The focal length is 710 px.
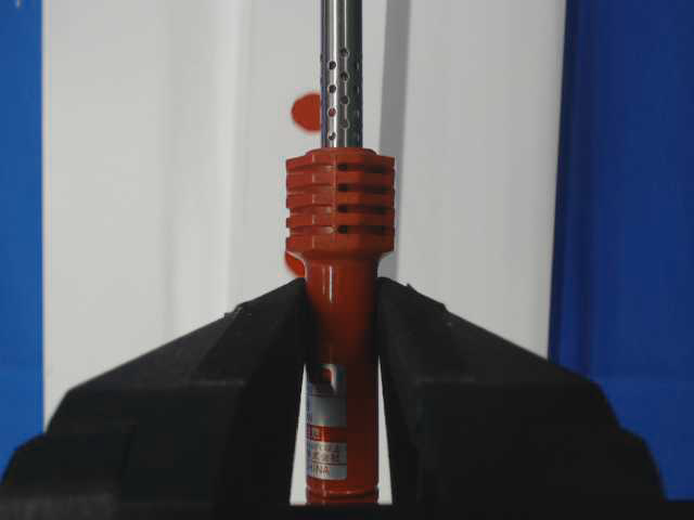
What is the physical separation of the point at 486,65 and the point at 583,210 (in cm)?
7.8

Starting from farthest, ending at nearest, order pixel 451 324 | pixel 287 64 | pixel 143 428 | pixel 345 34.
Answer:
pixel 287 64 > pixel 345 34 > pixel 451 324 > pixel 143 428

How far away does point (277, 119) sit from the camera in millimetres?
308

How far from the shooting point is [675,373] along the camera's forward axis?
323 mm

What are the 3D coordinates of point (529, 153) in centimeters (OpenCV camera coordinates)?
(8.3, -5.2, 31.5)

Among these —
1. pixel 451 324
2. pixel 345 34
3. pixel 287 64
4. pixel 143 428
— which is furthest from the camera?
pixel 287 64

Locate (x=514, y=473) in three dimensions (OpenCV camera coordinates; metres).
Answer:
(0.017, 0.020, 0.070)

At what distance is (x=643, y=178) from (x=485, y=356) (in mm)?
258

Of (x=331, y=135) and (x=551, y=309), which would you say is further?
(x=551, y=309)

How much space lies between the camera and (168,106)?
0.31 metres

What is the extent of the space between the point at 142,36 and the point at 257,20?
5.1 centimetres

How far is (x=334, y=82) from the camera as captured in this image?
0.508 feet

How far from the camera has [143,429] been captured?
0.241 feet

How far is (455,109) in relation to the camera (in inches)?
12.32

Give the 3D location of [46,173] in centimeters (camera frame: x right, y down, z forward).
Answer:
(-13.1, -4.3, 31.1)

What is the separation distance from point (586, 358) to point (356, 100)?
212 millimetres

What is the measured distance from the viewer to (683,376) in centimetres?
32.3

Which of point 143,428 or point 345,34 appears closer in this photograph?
point 143,428

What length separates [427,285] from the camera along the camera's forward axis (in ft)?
1.04

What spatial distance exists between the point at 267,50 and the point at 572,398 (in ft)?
0.85

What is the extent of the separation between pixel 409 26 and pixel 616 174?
0.11 meters

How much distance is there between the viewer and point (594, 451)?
7.3 cm

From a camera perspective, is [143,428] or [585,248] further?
[585,248]
